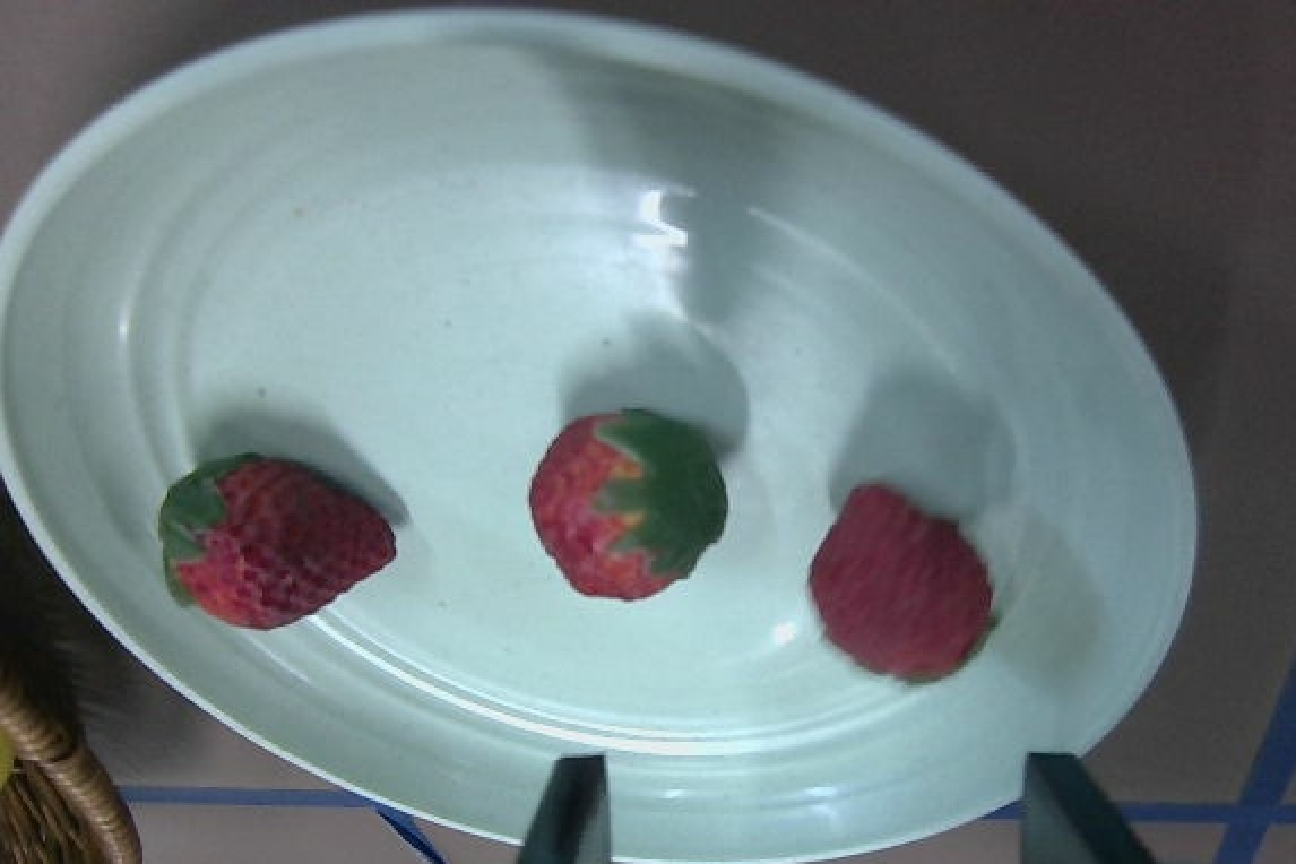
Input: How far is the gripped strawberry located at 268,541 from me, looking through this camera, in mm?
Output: 182
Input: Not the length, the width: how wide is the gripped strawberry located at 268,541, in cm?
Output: 3.3
